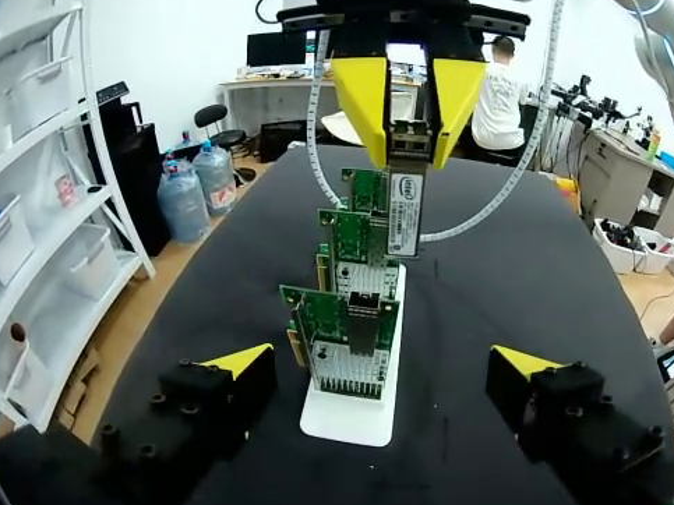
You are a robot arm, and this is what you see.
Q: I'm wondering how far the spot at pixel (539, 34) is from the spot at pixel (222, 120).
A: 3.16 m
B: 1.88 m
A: A
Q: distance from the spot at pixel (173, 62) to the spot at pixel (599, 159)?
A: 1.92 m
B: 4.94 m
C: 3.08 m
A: C
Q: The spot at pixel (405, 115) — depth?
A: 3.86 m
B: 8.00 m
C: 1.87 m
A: C
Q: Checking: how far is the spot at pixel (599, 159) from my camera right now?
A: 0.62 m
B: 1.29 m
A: B
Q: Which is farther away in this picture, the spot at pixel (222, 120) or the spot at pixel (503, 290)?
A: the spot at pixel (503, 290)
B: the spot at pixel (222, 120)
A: B
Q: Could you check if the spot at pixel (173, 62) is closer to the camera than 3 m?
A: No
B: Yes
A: B
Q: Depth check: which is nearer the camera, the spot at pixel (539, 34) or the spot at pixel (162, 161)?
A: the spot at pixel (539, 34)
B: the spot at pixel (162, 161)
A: B
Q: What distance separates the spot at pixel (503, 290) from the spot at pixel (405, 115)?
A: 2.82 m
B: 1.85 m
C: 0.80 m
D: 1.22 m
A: B
